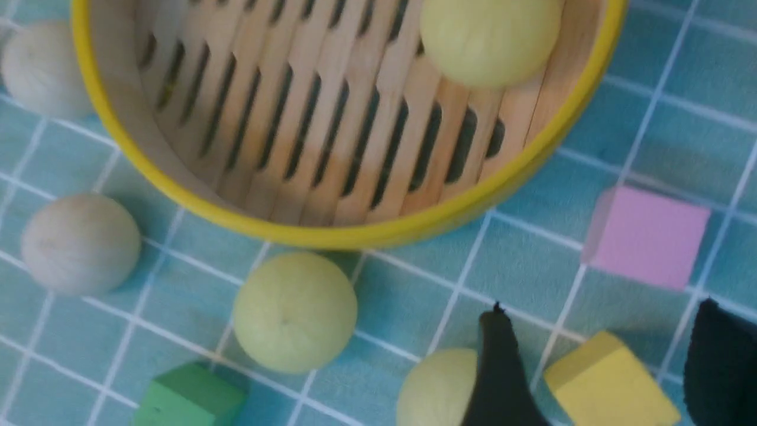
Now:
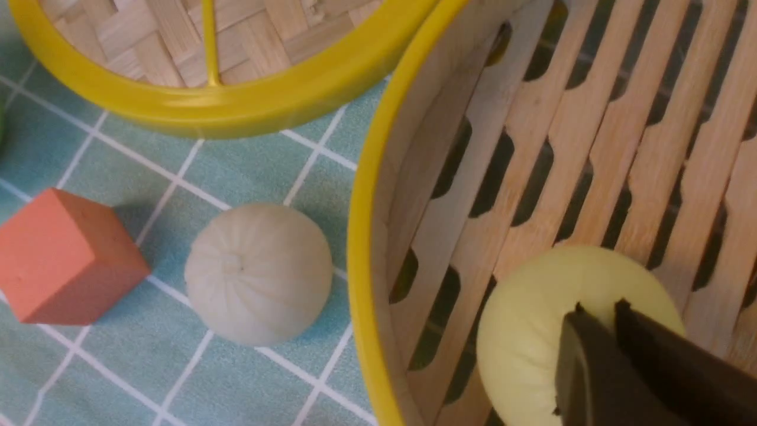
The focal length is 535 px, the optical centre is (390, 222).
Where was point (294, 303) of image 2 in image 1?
[66, 73]
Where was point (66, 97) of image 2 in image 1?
out of view
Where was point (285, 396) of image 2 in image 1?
[94, 156]
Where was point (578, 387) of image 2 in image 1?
on the gripper
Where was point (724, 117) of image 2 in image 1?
out of view
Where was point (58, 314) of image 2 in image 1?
out of view
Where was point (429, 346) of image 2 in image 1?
[165, 91]
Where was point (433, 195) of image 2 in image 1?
out of view
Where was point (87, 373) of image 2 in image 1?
out of view
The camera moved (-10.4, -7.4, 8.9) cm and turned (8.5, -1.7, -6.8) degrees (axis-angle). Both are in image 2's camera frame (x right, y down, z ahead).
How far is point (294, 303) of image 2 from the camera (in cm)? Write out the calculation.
Match in image 1: (66, 73)
Lens distortion: small
Without the rotation = (66, 73) rotated by (-8.5, 1.7, 6.8) degrees = (112, 123)
Parallax in x = 112 - 294 = -182 px
Pixels from centre = 112 - 390 = -278 px
Depth = (focal length · move right - pixels from centre · move ahead) / parallax = (535 · (-10.4) - (-278) · 8.9) / (-182) = (-5564 - (-2474.2)) / (-182) = -3089.8 / (-182) = 17.0 cm
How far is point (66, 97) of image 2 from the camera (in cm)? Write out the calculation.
Match in image 1: out of view, so can't triangulate
Depth ≈ 24.7 cm
